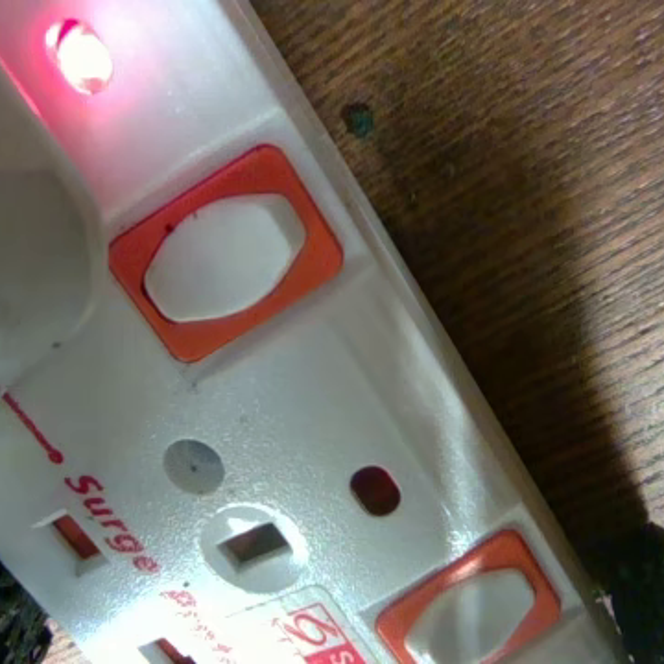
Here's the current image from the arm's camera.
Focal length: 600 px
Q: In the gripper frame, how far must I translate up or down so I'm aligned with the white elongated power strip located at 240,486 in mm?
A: 26 mm up
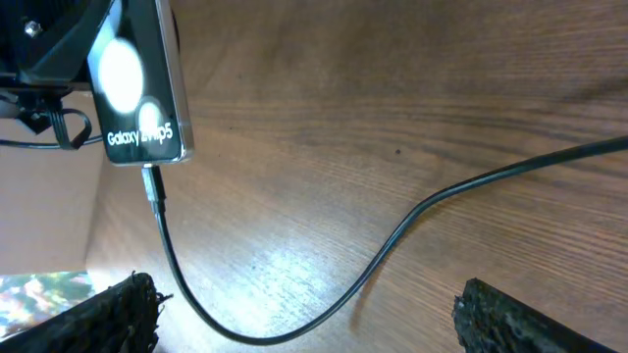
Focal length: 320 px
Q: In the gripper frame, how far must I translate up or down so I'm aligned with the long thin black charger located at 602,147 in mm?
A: 27 mm up
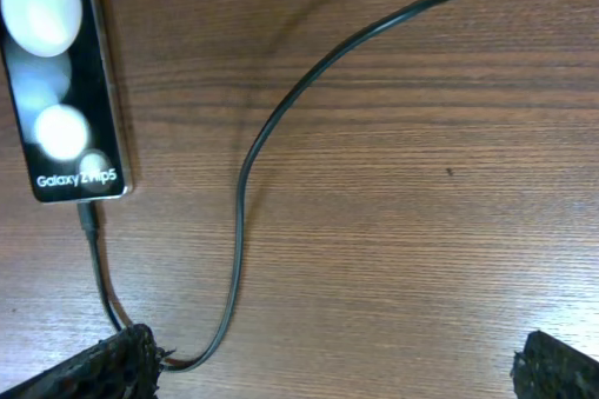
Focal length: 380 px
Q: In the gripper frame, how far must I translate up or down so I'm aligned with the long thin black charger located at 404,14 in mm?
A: 80 mm up
